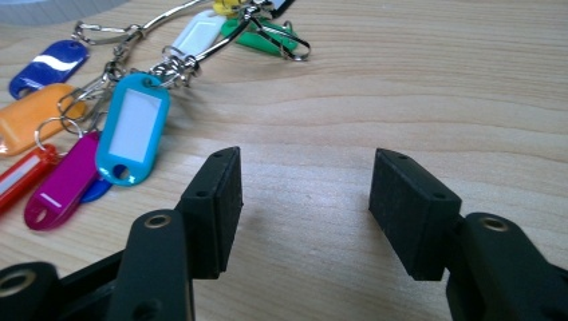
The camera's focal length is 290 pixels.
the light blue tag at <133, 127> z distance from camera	0.122 m
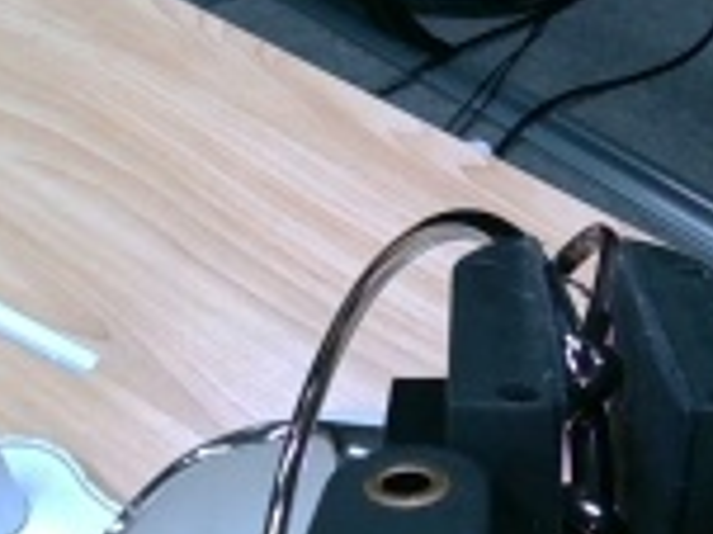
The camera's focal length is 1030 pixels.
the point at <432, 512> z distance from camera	0.069 m
